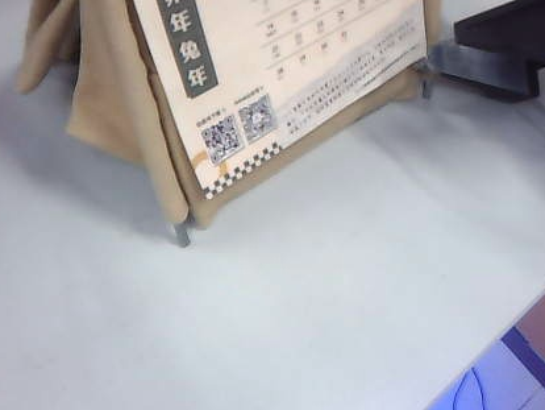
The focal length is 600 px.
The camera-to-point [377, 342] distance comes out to 276 millimetres.
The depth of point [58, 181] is 293 millimetres.
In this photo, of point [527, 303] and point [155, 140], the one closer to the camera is point [155, 140].
